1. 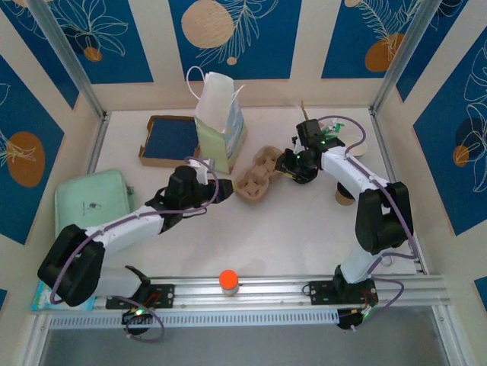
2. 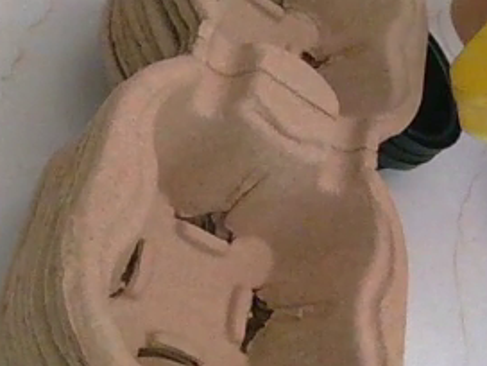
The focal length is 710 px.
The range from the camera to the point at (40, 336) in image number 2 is 16 cm.
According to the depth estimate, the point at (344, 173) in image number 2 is 23 cm from the camera.
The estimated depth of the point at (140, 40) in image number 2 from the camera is 23 cm.
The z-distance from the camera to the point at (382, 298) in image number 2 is 21 cm.
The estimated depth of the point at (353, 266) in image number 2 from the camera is 21 cm.
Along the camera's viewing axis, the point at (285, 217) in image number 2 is 23 cm out.
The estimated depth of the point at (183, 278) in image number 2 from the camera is 22 cm.
